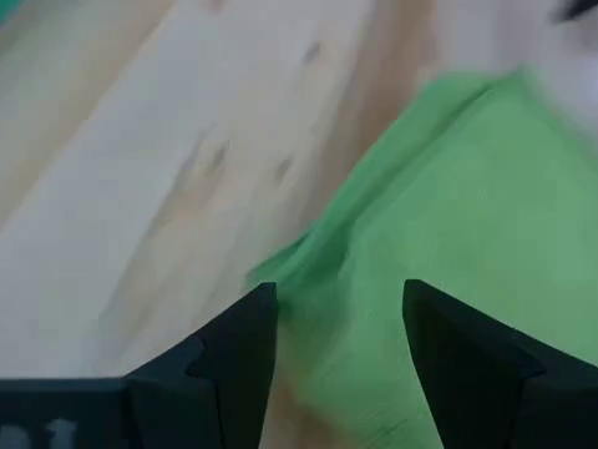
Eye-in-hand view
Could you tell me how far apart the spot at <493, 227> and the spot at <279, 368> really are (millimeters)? 109
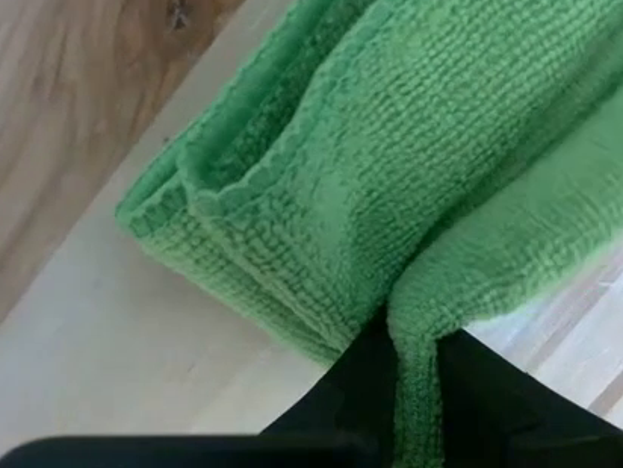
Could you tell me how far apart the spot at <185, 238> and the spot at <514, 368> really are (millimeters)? 61
